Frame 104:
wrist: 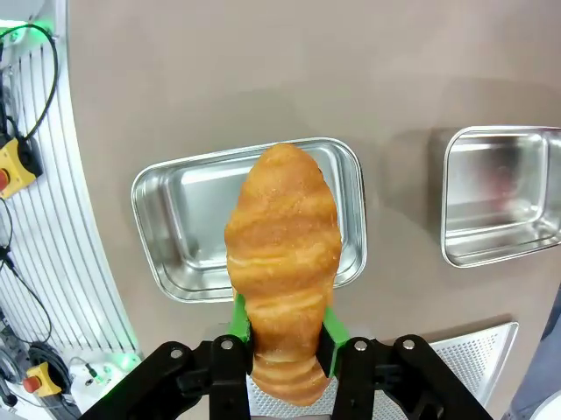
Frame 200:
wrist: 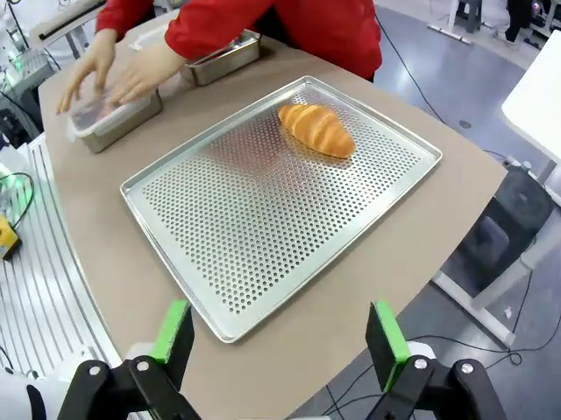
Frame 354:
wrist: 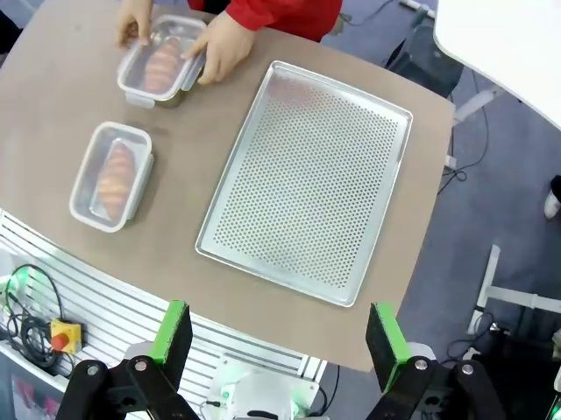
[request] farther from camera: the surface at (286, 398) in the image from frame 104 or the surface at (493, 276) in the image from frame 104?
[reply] The surface at (493, 276) in the image from frame 104.
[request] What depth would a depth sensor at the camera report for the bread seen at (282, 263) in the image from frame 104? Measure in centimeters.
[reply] It's 11.4 cm away.
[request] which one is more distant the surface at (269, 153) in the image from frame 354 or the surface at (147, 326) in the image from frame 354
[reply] Farther: the surface at (147, 326) in the image from frame 354
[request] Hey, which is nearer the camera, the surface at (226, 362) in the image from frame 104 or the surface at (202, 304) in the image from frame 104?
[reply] It looks like the surface at (226, 362) in the image from frame 104 is nearer.
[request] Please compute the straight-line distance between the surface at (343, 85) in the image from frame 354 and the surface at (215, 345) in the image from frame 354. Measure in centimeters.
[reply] Somewhere around 63.2 cm.
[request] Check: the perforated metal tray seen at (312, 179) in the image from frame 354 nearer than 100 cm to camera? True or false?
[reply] true
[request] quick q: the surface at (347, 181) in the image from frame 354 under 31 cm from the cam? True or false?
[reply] false
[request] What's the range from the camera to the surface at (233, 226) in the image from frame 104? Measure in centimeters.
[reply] Looks like 12.1 cm.
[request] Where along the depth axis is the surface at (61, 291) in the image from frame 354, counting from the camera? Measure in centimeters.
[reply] Roughly 68.2 cm.
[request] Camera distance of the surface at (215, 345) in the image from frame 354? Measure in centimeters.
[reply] I'd estimate 68.8 cm.
